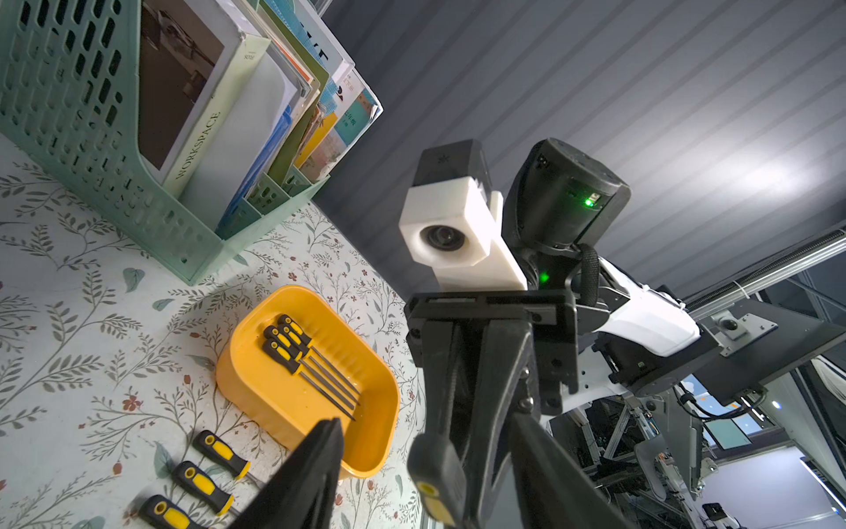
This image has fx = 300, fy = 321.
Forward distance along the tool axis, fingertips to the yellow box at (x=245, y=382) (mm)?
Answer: 157
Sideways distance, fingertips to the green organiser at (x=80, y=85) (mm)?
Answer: left by 314
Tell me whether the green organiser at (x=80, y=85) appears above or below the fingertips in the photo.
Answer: above
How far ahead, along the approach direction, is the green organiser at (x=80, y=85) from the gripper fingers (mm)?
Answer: 250
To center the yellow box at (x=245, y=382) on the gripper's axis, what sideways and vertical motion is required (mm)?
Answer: left by 181; down by 150
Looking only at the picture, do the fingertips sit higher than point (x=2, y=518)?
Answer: yes
